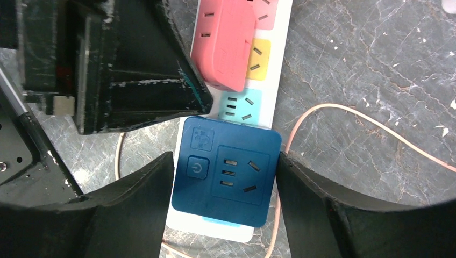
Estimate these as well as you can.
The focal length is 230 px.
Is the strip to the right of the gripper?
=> Yes.
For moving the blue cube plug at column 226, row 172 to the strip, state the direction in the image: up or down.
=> Up.
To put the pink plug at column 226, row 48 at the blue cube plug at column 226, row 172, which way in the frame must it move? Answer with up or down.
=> Down.
